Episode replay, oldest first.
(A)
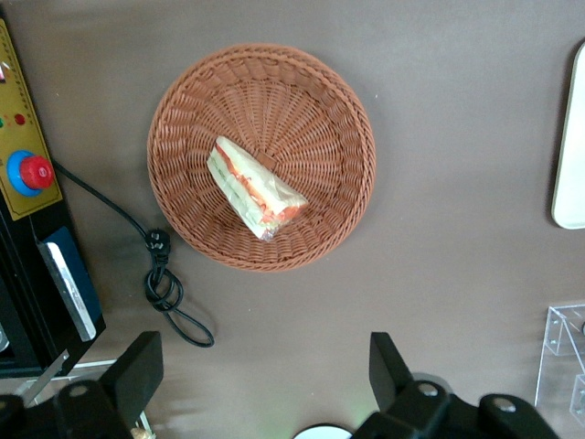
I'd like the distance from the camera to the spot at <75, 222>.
54.1 centimeters

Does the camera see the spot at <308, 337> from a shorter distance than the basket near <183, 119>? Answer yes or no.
no

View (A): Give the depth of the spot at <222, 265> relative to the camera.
56.6 centimeters

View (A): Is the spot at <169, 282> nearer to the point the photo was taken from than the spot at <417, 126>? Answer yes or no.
no

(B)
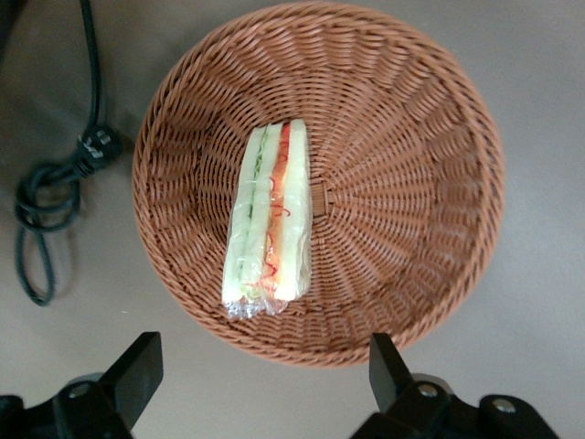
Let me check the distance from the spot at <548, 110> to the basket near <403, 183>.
12.8 centimeters

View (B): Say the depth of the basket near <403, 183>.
30.9 centimeters

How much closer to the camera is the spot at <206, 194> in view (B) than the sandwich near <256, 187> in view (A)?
9.6 centimeters

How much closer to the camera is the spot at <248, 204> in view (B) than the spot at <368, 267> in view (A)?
31.1 centimeters

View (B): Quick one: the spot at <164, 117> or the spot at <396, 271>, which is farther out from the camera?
the spot at <396, 271>

